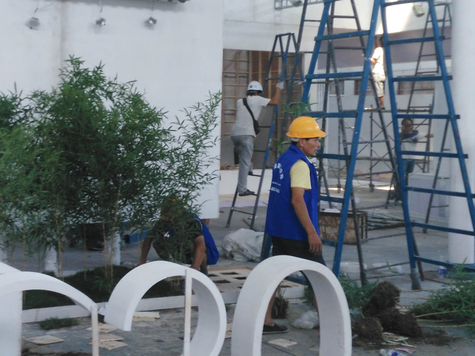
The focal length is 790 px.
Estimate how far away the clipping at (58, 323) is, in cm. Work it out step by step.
Opposite edges: (39, 325), (78, 319)
Real size ≈ 31.2 cm
Size in the image = √((78 − 39)² + (325 − 319)²) = 39 px
Depth = focal length × real size ÷ size in the image = 790 × 31.2 ÷ 39 = 632.0 cm
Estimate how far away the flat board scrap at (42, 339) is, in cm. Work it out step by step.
Opposite edges: (24, 338), (63, 340)
Real size ≈ 28.6 cm
Size in the image = √((63 − 24)² + (340 − 338)²) = 39 px
Depth = focal length × real size ÷ size in the image = 790 × 28.6 ÷ 39 = 579.3 cm
